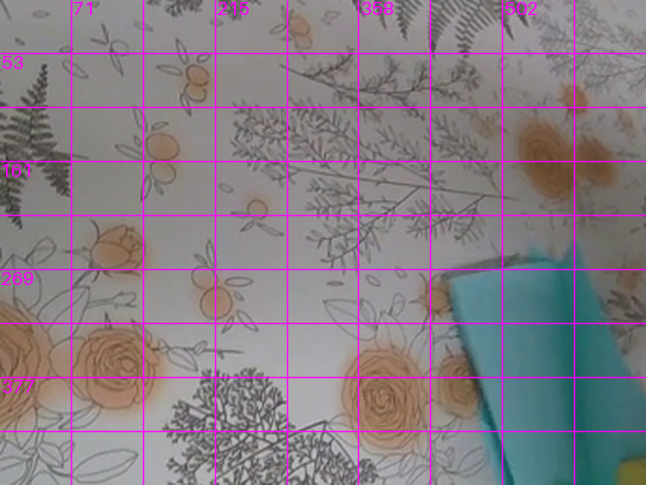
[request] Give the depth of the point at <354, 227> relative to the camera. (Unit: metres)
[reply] 0.306 m
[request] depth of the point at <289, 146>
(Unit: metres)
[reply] 0.301 m
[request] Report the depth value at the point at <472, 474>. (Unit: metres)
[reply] 0.298 m
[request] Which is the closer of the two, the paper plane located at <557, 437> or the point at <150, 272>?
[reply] the point at <150, 272>
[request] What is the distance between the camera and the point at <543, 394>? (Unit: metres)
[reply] 0.328 m
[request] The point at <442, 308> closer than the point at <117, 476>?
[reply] no
